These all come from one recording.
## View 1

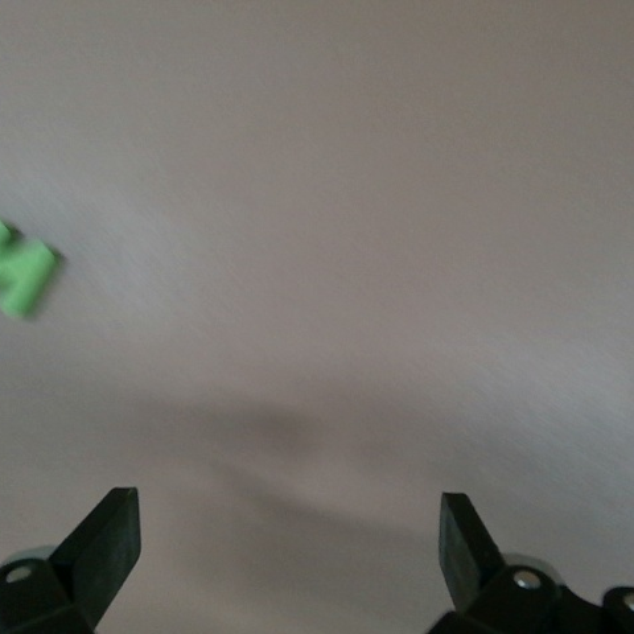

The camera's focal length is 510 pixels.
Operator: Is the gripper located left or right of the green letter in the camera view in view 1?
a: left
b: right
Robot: b
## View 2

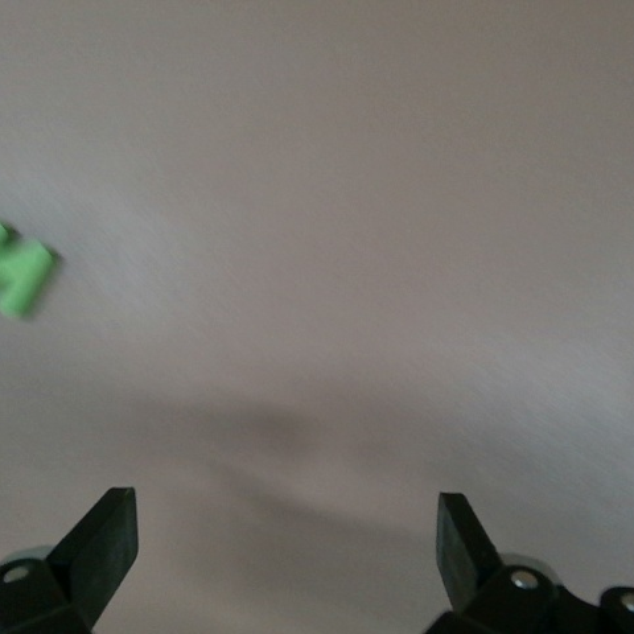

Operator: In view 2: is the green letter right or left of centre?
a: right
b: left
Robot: b
